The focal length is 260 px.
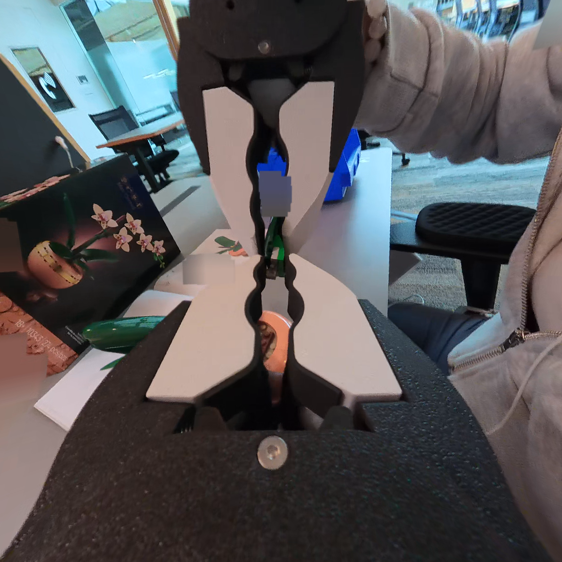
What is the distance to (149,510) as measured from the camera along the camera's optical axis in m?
0.043

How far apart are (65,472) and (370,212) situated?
483mm

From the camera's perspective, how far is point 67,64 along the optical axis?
3885mm

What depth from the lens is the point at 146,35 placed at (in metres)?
4.146

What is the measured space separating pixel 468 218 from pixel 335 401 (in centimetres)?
50.4

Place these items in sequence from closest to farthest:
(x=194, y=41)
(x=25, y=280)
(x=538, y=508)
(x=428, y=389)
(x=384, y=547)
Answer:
(x=384, y=547) < (x=428, y=389) < (x=194, y=41) < (x=538, y=508) < (x=25, y=280)

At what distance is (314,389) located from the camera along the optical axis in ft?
0.227

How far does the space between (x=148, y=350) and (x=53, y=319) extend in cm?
33.9

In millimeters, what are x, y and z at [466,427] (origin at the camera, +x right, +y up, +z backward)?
(41, -33, -59)

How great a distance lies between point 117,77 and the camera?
13.965 feet

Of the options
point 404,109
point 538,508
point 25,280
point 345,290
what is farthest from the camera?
point 25,280

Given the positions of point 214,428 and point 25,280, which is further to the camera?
point 25,280

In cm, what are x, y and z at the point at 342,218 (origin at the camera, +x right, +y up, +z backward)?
(11.0, 11.3, -46.4)

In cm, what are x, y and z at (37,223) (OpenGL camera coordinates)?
(-28.5, 6.6, -28.8)

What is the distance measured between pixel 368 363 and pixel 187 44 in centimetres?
16.3

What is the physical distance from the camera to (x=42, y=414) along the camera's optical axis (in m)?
0.282

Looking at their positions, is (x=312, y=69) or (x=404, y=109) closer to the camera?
(x=312, y=69)

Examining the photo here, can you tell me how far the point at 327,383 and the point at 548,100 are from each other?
32.7 centimetres

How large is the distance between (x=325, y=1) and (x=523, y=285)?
8.79 inches

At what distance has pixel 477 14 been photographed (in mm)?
3987

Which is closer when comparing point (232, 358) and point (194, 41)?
point (232, 358)

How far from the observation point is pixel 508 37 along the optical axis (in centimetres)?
377.2

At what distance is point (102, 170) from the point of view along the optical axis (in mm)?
349
